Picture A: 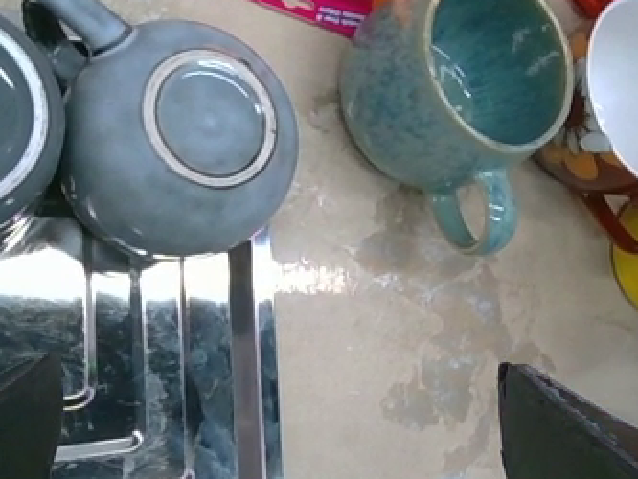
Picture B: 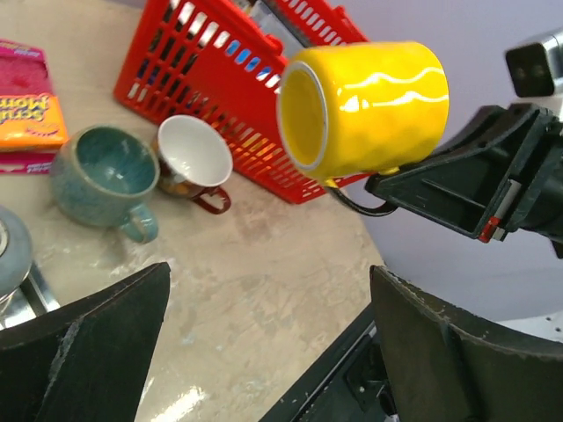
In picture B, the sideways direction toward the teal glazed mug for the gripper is left.
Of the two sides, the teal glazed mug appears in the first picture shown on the right.
